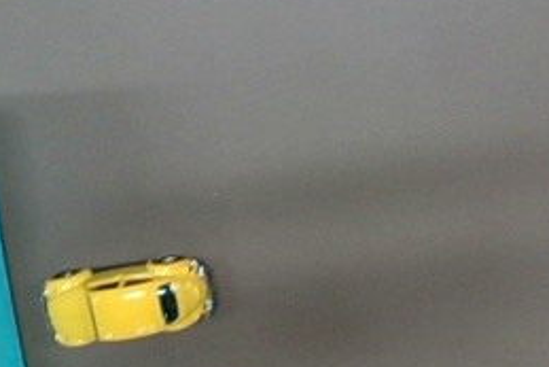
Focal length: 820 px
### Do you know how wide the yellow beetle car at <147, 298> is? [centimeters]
5

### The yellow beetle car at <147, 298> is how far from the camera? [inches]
20

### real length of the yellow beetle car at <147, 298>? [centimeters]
11

